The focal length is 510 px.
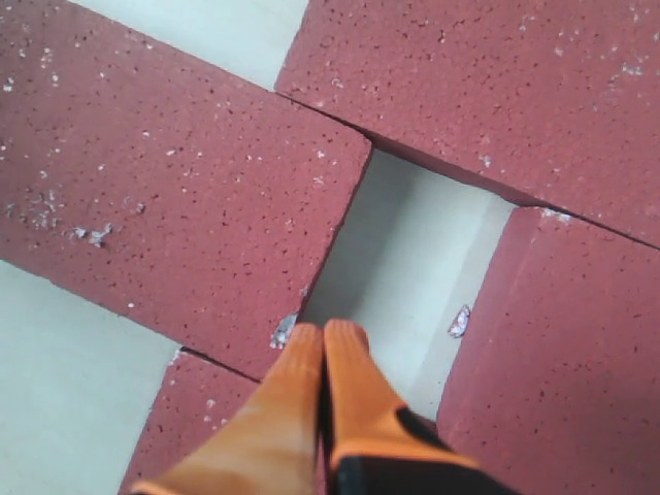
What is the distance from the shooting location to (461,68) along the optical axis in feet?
0.72

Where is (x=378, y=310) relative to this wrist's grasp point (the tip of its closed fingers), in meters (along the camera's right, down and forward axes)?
(0.027, 0.013, 0.149)

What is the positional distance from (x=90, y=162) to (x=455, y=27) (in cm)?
17.1

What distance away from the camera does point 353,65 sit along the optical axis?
222 millimetres

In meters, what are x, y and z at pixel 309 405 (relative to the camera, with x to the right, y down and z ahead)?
(-0.003, 0.029, 0.081)

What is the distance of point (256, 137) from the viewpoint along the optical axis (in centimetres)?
22.6

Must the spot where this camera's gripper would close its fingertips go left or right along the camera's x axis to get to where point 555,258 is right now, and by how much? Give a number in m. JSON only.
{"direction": "right", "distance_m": 0.097}

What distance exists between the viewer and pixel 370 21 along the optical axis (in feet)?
0.72

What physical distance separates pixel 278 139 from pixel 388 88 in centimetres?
5.3

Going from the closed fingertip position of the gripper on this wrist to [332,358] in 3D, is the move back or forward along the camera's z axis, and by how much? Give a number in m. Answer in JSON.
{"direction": "back", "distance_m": 0.024}

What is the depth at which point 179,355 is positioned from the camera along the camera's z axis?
0.750ft

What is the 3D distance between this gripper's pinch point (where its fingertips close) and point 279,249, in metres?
0.11

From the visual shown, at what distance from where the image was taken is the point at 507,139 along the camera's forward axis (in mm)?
218

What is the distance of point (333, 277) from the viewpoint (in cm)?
27.0

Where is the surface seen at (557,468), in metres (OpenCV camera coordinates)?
(0.098, 0.104, 0.220)

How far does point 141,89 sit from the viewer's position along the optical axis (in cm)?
22.8

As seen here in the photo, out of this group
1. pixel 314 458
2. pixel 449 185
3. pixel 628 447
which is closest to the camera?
pixel 314 458

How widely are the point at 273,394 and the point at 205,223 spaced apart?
0.15 meters

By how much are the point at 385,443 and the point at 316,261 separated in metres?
0.16

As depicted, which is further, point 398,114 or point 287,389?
point 398,114

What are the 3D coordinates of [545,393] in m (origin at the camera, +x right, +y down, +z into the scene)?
(0.093, 0.072, 0.219)

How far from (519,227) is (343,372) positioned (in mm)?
173

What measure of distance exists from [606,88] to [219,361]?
20.4 cm

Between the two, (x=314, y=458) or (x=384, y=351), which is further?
(x=384, y=351)

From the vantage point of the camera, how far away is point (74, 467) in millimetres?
284

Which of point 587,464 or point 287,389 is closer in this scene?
point 287,389

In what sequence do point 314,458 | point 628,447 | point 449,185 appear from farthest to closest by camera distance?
1. point 449,185
2. point 628,447
3. point 314,458
